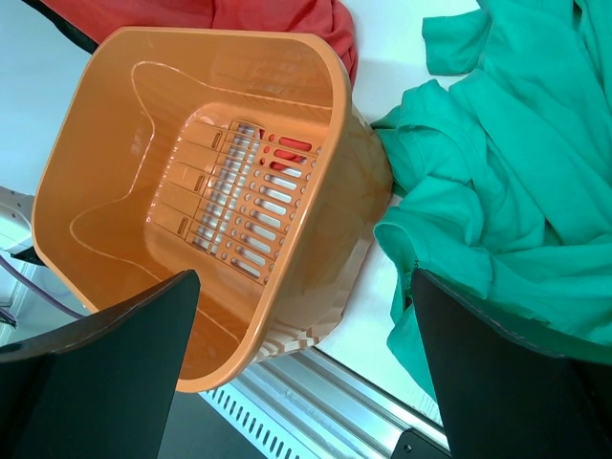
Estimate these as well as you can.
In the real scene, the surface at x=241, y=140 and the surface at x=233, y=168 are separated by 4 centimeters, point to point.
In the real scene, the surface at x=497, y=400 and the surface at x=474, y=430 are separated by 2 centimeters, point to point.
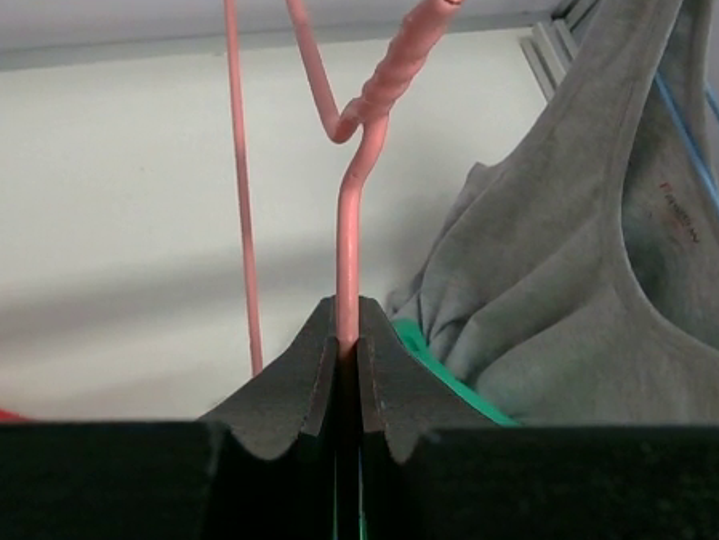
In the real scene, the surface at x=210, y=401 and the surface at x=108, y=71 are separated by 32 centimeters, point to point.
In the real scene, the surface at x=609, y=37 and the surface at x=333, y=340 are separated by 29 centimeters, point to point.
